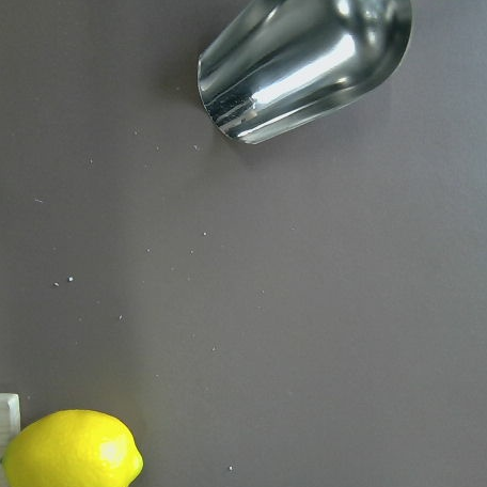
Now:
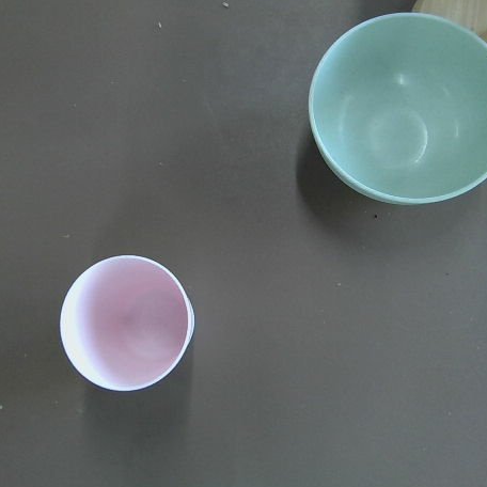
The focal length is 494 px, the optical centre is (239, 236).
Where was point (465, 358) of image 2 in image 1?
[51, 43]
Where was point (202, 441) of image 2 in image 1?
out of view
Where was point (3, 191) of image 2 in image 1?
out of view
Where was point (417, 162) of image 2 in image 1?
out of view
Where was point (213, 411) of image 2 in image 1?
out of view
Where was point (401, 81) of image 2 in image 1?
out of view
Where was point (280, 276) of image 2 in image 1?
out of view
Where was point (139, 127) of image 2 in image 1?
out of view
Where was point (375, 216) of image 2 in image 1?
out of view
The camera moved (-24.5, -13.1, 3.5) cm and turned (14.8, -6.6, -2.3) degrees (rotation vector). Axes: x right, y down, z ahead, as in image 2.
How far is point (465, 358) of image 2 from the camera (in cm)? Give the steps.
Match in image 1: (51, 43)
Lens distortion: small
Without the rotation = (51, 43) rotated by (-14.8, 6.6, 2.3) degrees = (128, 178)
Shift in x = 128 - 465 = -337 px
Pixels from centre = 128 - 239 = -111 px
Depth = (focal length · move right - pixels from centre · move ahead) / shift = (494 · (-24.5) - (-111) · 3.5) / (-337) = (-12103 - (-388.5)) / (-337) = -11714.5 / (-337) = 34.8 cm
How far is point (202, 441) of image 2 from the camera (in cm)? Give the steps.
Match in image 1: out of view, so can't triangulate
Depth ≈ 34.8 cm
